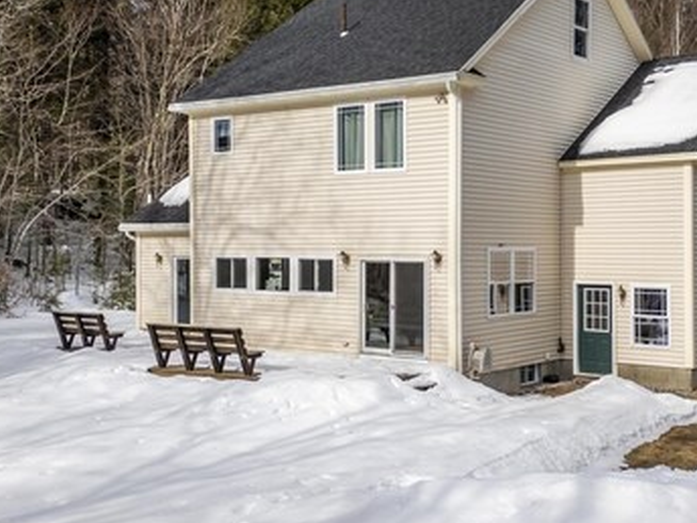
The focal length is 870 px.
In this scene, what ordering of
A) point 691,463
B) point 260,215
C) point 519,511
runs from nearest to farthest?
1. point 519,511
2. point 691,463
3. point 260,215

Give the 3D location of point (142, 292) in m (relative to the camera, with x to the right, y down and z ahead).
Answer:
(-4.95, 0.73, 21.88)

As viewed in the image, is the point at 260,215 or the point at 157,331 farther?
the point at 260,215

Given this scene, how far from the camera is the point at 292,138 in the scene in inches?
689

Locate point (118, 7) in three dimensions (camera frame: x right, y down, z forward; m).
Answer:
(-8.41, -9.38, 32.49)

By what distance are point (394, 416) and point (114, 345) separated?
8081 mm

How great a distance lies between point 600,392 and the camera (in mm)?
13512

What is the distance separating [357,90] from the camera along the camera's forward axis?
52.5 feet

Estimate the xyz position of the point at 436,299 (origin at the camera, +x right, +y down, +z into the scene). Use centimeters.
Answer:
(156, 65, 1520)

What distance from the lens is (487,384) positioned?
15575 millimetres

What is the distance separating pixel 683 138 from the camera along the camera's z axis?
617 inches

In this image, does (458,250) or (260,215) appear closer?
(458,250)

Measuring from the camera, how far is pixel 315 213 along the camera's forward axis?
56.1 ft

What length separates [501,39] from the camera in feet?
51.3

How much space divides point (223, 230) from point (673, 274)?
9257 mm

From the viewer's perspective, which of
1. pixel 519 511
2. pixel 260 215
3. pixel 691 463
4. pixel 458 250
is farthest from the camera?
pixel 260 215

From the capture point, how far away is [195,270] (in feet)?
63.6

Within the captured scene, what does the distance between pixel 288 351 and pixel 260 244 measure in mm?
2324

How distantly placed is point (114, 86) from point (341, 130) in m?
19.5

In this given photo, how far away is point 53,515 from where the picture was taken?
7863 millimetres

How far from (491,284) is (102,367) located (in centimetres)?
677

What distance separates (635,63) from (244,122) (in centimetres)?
912

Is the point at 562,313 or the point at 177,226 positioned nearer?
the point at 562,313
